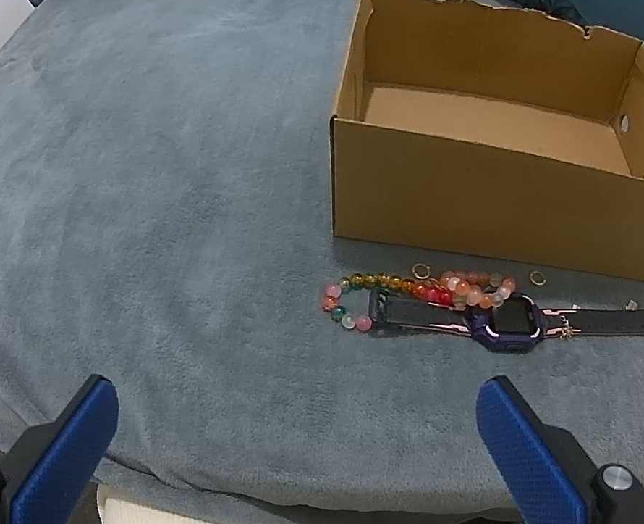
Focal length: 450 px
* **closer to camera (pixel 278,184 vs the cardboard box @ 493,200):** cardboard box @ 493,200
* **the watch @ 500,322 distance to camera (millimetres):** 282
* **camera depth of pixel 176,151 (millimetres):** 408
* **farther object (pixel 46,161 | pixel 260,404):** pixel 46,161
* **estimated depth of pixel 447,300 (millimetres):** 294
